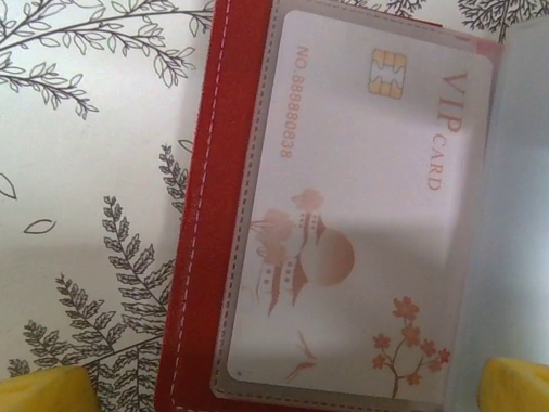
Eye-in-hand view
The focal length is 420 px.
Does the surface at (45, 336) fall at a range of less than 6.7 centimetres from the camera?
no
Assess if the surface at (536, 13) is at a larger distance from the camera than the pale credit card @ (359, 214).
yes
Is the surface at (289, 288) out past 4 centimetres from the camera?
yes
Compute the depth of the surface at (282, 221) in camera coordinates. I need it in cm.
~9.5 centimetres
